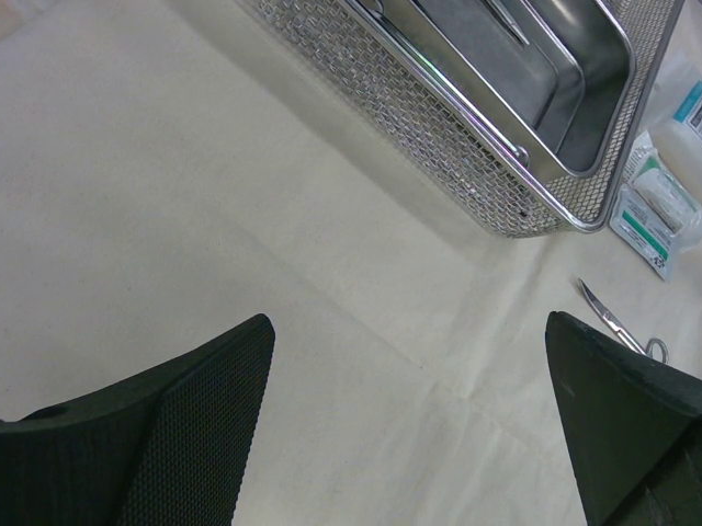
What's the fingertip-to-target distance if the target is the scissors?
0.290 m
distance from fingertips to the cloth @ (173, 194)?
0.150 m
